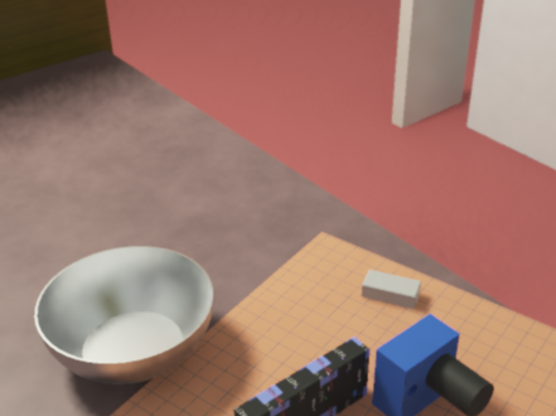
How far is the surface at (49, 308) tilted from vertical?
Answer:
about 16°
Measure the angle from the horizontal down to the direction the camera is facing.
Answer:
about 35°
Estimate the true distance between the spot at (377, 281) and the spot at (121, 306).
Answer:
about 274mm
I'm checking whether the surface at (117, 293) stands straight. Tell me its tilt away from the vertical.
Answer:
about 39°
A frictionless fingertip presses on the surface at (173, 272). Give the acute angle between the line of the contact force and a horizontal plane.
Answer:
about 21°
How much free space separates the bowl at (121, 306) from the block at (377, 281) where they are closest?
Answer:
about 168mm
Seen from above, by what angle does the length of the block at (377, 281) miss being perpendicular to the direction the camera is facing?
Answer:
about 21°
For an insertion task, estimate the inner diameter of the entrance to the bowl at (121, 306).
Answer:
about 165mm
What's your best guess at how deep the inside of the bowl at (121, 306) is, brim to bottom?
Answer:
about 61mm
